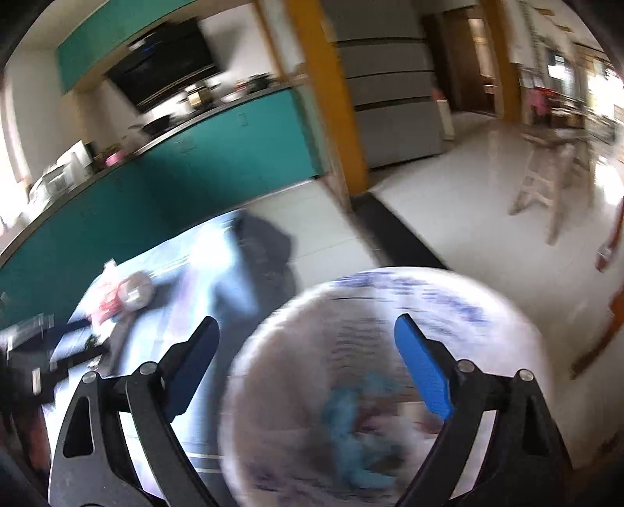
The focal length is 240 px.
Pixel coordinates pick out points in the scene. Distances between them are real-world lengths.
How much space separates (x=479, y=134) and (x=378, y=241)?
2269 millimetres

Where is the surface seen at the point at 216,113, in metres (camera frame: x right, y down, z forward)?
(-0.646, -0.973, 1.379)

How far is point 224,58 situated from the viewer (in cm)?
149.1

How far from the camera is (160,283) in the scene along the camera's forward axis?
338mm

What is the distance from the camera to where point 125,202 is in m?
1.208

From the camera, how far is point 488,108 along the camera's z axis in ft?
9.332

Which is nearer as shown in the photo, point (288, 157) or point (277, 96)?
point (277, 96)

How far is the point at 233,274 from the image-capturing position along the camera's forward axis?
282 millimetres

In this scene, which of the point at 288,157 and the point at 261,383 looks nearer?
the point at 261,383

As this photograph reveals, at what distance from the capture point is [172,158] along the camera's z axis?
1469 mm

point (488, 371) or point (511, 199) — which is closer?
point (488, 371)

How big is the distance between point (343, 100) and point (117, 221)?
1.468 meters

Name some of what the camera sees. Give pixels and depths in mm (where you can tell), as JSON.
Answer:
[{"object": "crumpled white bag", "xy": [134, 293], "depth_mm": 273}, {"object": "white woven trash sack", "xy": [507, 339], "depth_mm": 151}, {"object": "blue cloth", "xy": [351, 425], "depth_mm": 223}, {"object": "pink wrapper", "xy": [107, 300], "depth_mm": 262}, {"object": "wooden stool", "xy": [546, 183]}]

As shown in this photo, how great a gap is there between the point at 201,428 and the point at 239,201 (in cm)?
179.0

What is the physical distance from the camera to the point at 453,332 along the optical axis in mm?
220

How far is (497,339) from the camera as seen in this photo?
165 millimetres

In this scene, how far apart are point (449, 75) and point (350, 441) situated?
4.955m

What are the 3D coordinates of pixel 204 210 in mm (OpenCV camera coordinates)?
(-831, -344, 1759)
